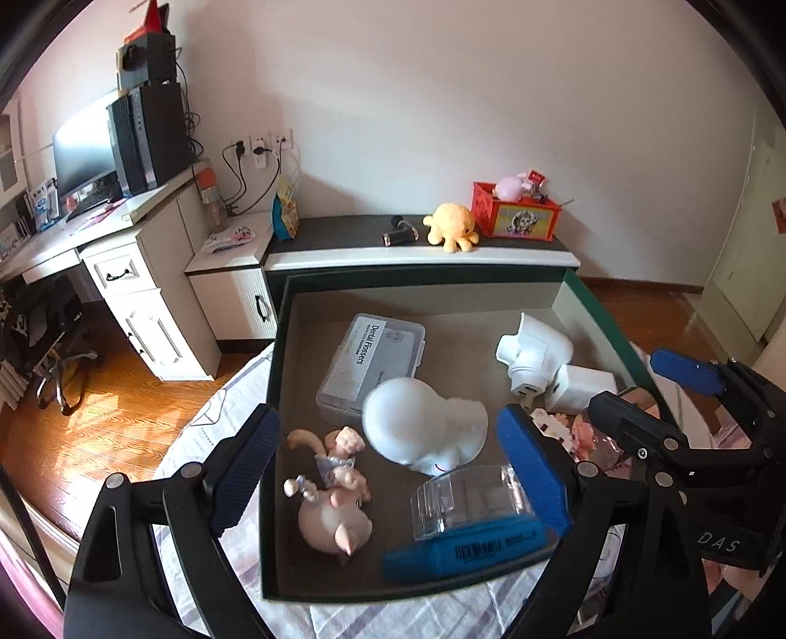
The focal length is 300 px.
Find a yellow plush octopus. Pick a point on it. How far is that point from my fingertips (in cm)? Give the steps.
Where the fingertips would meet: at (385, 402), depth ≈ 13.1 cm
Yellow plush octopus: at (452, 226), depth ≈ 97.6 cm
Ahead = object depth − fingertip depth = 97.6 − 13.1 = 84.5 cm
Right of the fingertips ≈ 22.5 cm
Down from the fingertips ≈ -36.4 cm
Distance = √(ahead² + right² + down²) = √(84.5² + 22.5² + (-36.4)²) = 94.7 cm
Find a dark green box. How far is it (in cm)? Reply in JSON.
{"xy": [275, 374], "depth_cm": 18.2}
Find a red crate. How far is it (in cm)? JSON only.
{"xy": [516, 212], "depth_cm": 103.3}
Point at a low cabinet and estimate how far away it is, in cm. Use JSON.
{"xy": [418, 251], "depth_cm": 99.2}
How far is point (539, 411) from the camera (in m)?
0.189
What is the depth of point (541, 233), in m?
1.095
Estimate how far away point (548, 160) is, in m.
1.077
